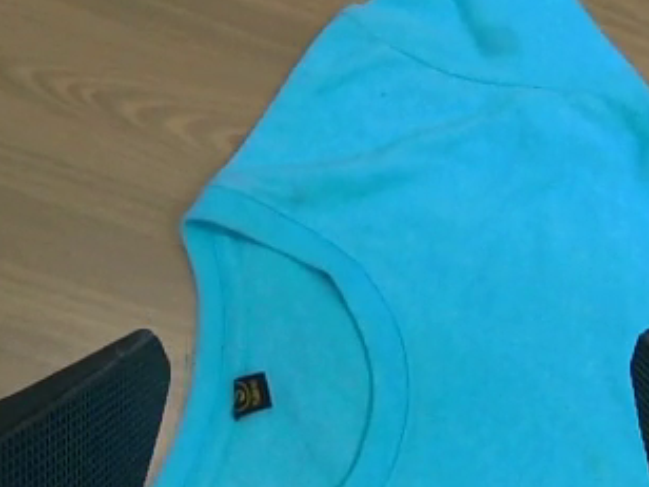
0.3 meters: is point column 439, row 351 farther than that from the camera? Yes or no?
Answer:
yes
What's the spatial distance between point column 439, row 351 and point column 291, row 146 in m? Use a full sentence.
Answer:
The vector from point column 439, row 351 to point column 291, row 146 has a length of 0.122 meters.
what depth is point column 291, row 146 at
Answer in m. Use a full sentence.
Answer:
From the lens, point column 291, row 146 is about 0.407 meters away.
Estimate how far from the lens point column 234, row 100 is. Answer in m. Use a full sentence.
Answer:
Point column 234, row 100 appears at a camera distance of 0.413 meters.
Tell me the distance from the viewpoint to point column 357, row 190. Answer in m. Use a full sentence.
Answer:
From where the picture was taken, point column 357, row 190 is about 0.403 meters away.
